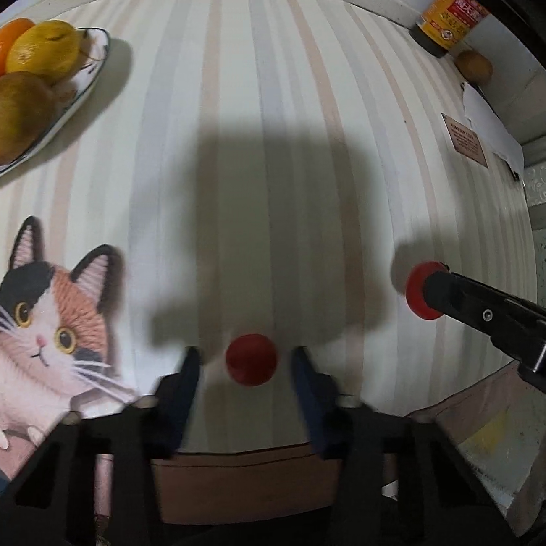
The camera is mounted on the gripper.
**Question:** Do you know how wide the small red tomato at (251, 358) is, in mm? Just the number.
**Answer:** 26

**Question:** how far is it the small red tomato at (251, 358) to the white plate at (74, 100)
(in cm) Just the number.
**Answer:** 18.0

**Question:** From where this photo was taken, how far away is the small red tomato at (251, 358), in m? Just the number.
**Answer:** 0.120

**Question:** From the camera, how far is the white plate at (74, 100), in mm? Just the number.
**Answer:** 98

